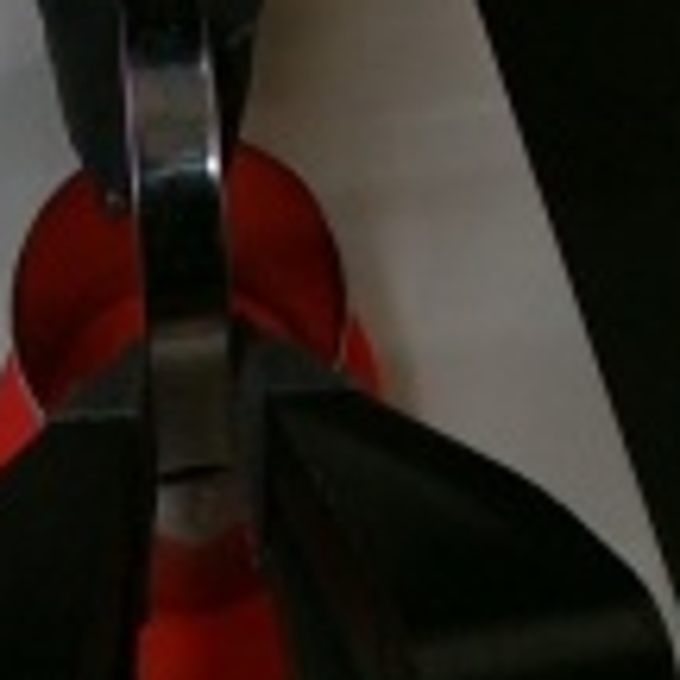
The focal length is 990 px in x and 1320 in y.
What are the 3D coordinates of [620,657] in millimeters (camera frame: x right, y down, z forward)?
(20, 17, 79)

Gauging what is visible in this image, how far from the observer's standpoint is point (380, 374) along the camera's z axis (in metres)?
0.188

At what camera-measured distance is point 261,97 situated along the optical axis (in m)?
0.219

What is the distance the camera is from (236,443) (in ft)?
0.438

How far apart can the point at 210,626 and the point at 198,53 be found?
2.61 inches

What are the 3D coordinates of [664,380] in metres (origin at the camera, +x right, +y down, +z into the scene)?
(0.058, 0.005, 0.192)

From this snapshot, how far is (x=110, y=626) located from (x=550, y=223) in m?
0.140

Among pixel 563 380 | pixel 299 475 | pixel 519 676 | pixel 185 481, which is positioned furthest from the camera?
pixel 563 380

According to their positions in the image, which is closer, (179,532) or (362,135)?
(179,532)

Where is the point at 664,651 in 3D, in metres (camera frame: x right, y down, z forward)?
(0.024, 0.017, 0.080)

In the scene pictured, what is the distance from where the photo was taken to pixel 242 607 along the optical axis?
15.4 centimetres

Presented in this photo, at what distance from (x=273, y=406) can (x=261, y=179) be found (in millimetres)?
57

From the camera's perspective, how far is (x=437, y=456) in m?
0.104

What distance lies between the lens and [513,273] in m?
0.200

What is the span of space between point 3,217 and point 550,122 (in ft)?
0.388

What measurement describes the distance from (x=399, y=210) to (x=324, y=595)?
0.112 meters

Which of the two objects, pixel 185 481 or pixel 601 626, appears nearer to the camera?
pixel 601 626

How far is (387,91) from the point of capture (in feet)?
0.724

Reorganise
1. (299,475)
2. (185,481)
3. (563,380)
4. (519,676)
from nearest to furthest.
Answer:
(519,676) → (299,475) → (185,481) → (563,380)

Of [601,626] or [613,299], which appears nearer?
[601,626]

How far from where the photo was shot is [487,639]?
78 mm

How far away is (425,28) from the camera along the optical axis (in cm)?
23.1
